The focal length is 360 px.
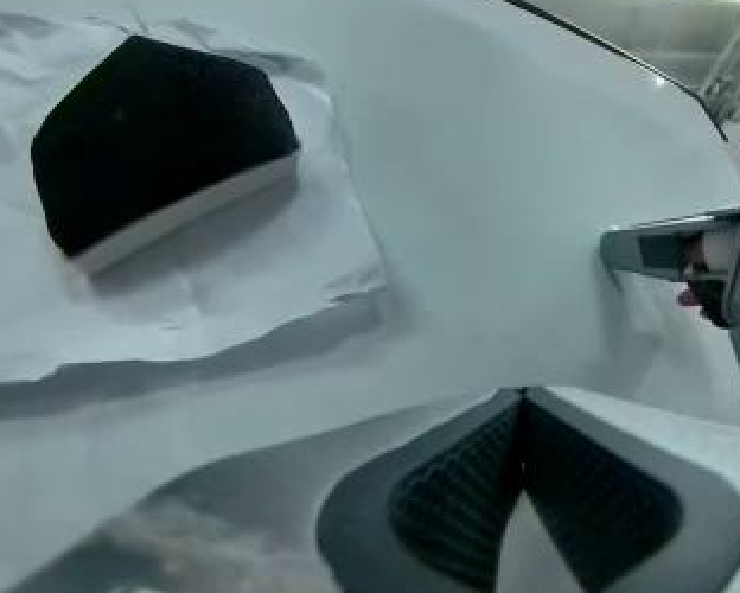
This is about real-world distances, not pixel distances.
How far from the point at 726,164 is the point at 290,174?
0.631m

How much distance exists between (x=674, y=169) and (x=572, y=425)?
39.9cm

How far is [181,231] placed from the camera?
6.46 inches

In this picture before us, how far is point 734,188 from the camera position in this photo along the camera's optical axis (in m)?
0.324

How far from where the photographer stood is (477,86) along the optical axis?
0.248m

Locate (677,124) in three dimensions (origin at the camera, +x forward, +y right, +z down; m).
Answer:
(0.339, 0.427, -0.235)

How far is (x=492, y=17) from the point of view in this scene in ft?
0.986

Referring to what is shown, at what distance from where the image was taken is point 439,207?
20.1cm

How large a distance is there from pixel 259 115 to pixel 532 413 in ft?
0.534

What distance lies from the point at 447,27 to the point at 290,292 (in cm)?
28.7

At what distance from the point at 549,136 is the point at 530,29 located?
7.80 inches

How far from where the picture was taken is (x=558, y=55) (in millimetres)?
310

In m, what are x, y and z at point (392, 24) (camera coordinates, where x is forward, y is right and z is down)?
(0.252, 0.003, -0.224)

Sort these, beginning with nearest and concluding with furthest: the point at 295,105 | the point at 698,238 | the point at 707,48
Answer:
the point at 698,238, the point at 295,105, the point at 707,48

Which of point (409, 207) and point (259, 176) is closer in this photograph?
point (259, 176)

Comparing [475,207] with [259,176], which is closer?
[259,176]

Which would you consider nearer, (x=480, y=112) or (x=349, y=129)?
(x=349, y=129)

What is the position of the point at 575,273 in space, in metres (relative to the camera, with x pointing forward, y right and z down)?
(0.205, 0.129, -0.010)

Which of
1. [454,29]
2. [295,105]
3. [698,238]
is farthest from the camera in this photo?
[454,29]

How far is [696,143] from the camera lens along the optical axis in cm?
33.8

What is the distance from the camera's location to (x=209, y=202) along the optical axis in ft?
0.523

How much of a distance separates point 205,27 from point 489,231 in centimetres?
22.3

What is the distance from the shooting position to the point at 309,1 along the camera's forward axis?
240mm
